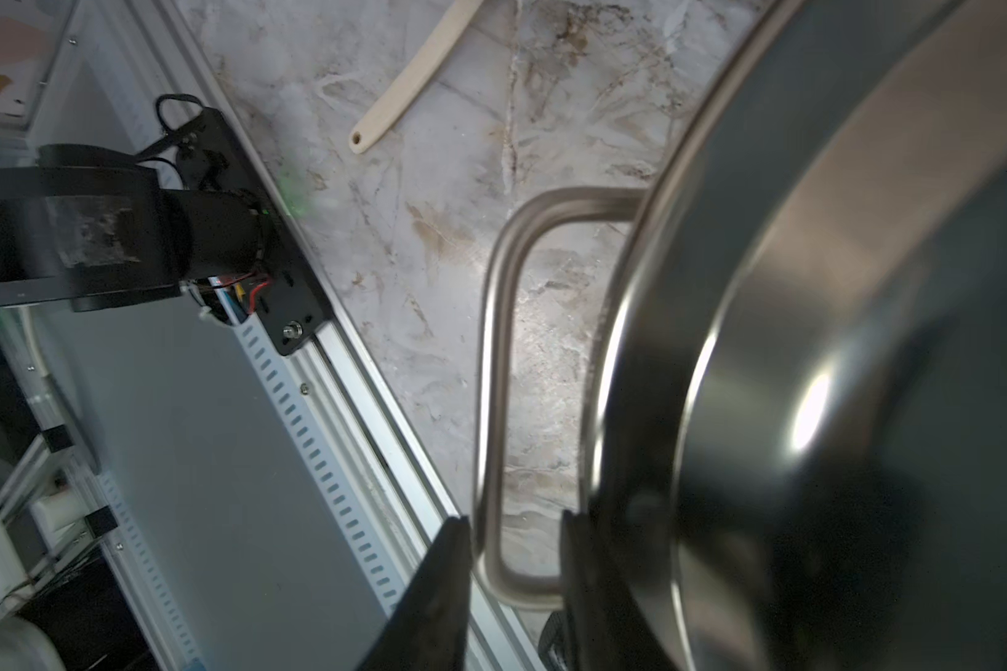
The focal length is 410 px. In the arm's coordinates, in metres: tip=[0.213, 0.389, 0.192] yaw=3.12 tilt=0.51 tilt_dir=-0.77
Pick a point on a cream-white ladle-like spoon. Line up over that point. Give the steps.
Cream-white ladle-like spoon: at (410, 80)
Where the gripper would land: (521, 535)
Gap right in the picture: about -0.146 m
Gap up in the picture: about 0.162 m
Picture right, in the arm's axes = (cos(yaw), sin(yaw)) = (cos(3.12), sin(3.12)) = (-1.000, 0.022)
Picture up, in the arm's axes = (-sin(yaw), cos(yaw)) = (-0.022, -1.000)
Move = gap right * picture right + gap up * picture up = -0.146 * (-1.000, 0.022) + 0.162 * (-0.022, -1.000) = (0.142, -0.165) m
Goal = tip + move = (0.213, 0.389) + (0.142, -0.165) = (0.355, 0.224) m
Distance to move = sqrt(0.142^2 + (-0.165)^2) = 0.218 m
Lined up already (within 0.02 m)? 0.218 >= 0.02, so no
